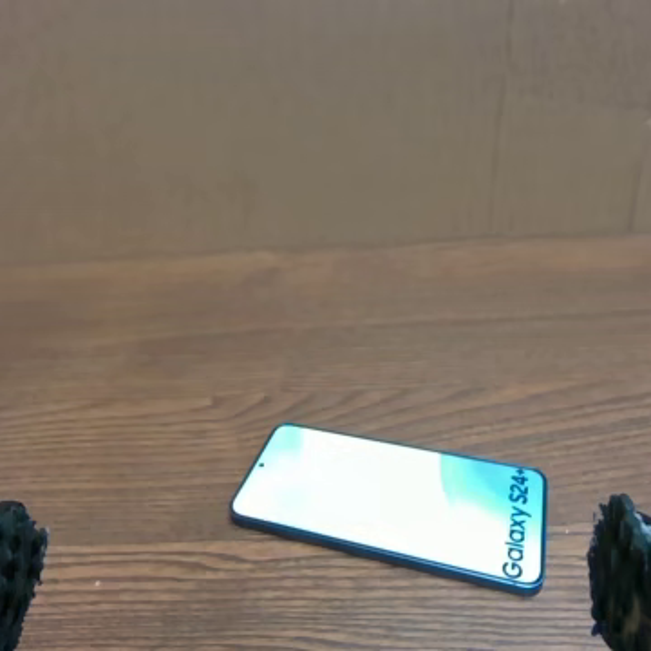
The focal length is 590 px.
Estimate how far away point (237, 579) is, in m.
0.280
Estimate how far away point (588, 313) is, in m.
0.471
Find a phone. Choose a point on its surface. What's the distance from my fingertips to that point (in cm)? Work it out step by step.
Where the fingertips would meet: at (317, 534), depth ≈ 9.5 cm
Phone: at (424, 509), depth ≈ 29.9 cm
Ahead = object depth − fingertip depth = 29.9 − 9.5 = 20.4 cm
Right of the fingertips ≈ 5.2 cm
Down from the fingertips ≈ 5.9 cm
Straight-line distance = √(ahead² + right² + down²) = √(20.4² + 5.2² + 5.9²) = 21.9 cm
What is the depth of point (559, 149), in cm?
57.2
